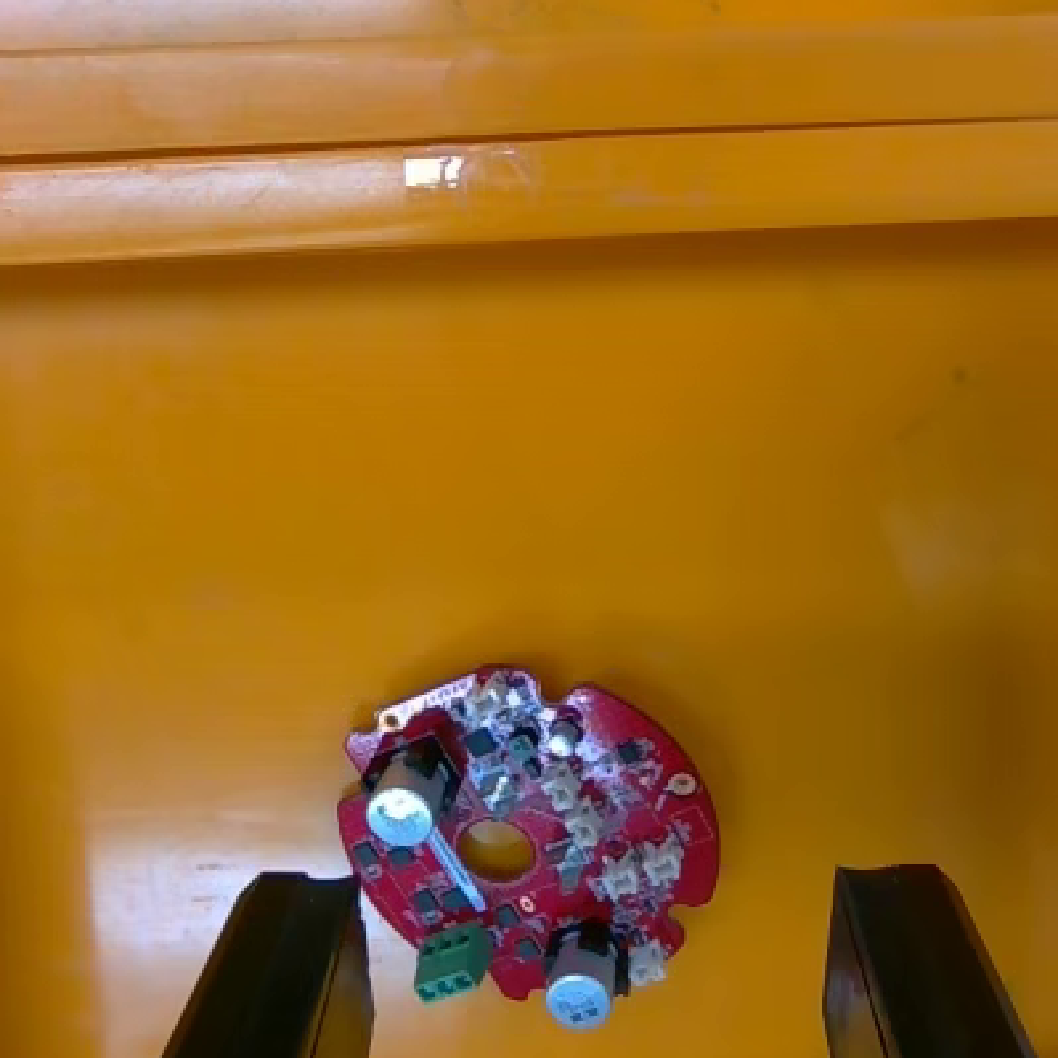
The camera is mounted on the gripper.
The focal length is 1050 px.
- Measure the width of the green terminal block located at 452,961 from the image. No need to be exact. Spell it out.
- Two centimetres.
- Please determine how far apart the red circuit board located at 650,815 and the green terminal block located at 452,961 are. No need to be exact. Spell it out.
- Six centimetres.
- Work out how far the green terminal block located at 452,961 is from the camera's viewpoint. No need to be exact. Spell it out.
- Twenty-five centimetres.
